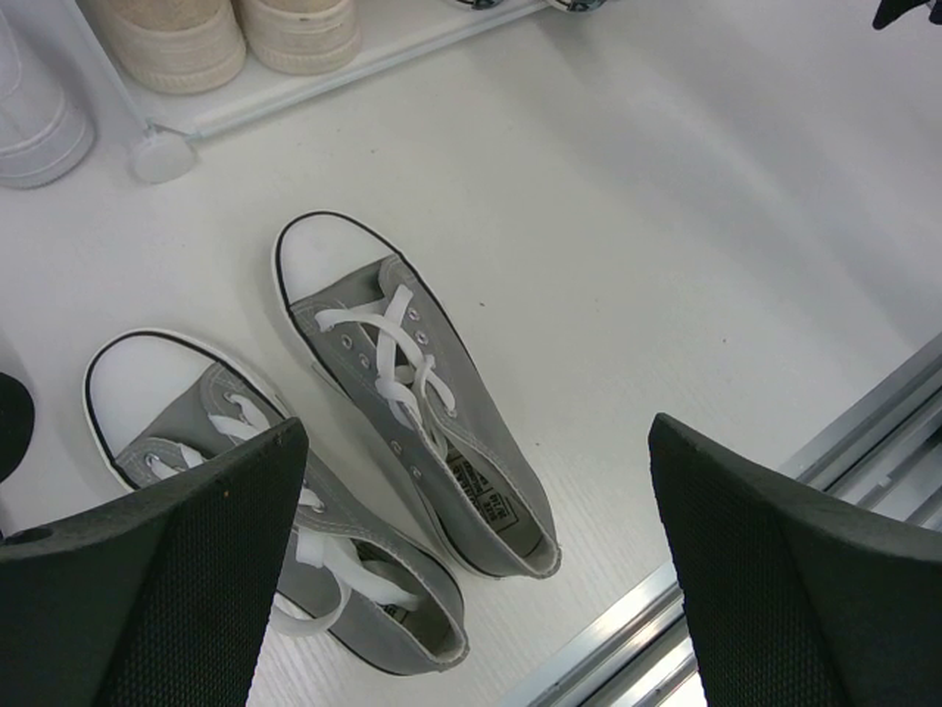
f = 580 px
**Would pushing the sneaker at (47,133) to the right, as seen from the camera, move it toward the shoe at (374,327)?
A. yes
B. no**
A.

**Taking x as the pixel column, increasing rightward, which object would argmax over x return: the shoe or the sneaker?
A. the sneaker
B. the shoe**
B.

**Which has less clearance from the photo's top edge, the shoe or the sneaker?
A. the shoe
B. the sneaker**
B.

